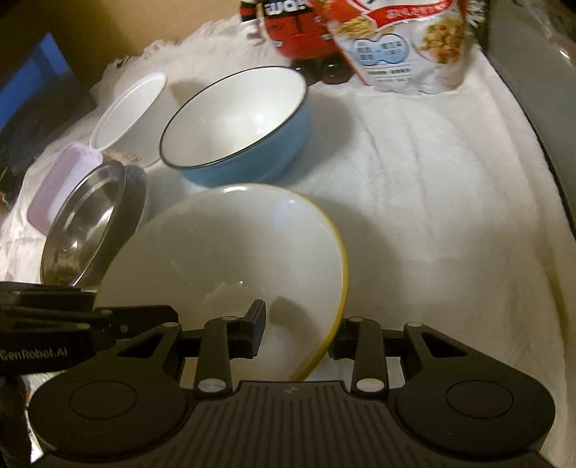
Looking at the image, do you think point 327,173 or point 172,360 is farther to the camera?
point 327,173

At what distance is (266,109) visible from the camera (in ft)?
0.814

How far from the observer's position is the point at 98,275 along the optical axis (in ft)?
0.618

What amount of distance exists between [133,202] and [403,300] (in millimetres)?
244

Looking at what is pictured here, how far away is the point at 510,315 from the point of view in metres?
0.126

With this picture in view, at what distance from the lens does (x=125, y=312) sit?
0.123 metres

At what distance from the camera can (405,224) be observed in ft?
0.627

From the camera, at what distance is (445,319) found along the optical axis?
0.150m

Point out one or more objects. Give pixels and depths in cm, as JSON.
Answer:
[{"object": "white cloth", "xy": [432, 201], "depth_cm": 19.1}]

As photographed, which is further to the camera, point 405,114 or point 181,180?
point 181,180

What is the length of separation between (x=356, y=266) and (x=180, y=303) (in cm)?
12.4

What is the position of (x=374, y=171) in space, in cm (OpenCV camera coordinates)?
(7.3, -6.0, 22.0)

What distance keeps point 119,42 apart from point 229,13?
0.258m

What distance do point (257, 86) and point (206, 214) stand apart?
15.8cm

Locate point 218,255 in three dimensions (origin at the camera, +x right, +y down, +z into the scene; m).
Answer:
(-0.046, 0.009, 0.169)

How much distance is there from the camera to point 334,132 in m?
0.254

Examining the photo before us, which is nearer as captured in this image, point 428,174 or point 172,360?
point 172,360

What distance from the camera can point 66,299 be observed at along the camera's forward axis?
0.414 feet
